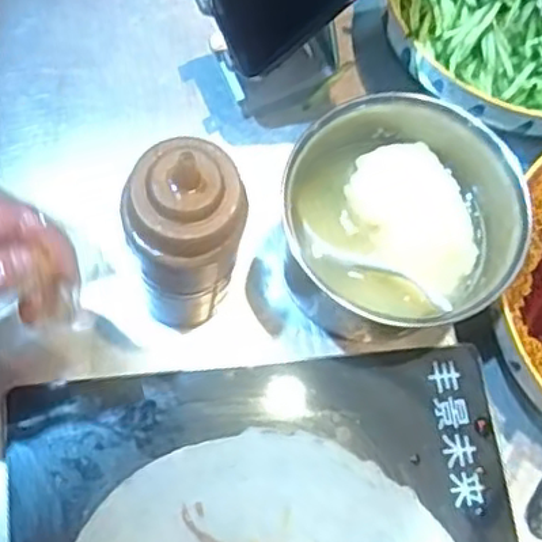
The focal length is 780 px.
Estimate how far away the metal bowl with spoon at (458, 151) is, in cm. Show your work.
Edge pixels: (282, 216), (530, 216)
True span across the view ≈ 15.4 cm
Span in pixels = 530 - 282 = 248 px
Depth = focal length × true span / span in pixels = 780 × 15.4 / 248 = 48.4 cm
